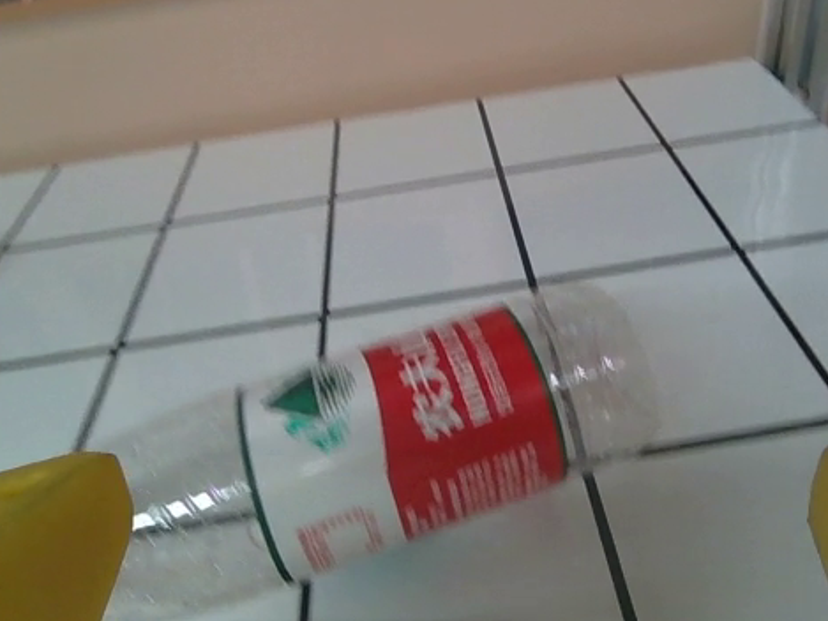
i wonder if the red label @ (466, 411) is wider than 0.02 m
Yes
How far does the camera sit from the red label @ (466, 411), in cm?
About 20.5 cm.
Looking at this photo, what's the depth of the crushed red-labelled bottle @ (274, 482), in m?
Approximately 0.194 m.
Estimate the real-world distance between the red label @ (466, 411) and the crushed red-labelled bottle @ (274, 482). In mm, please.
Roughly 58 mm.
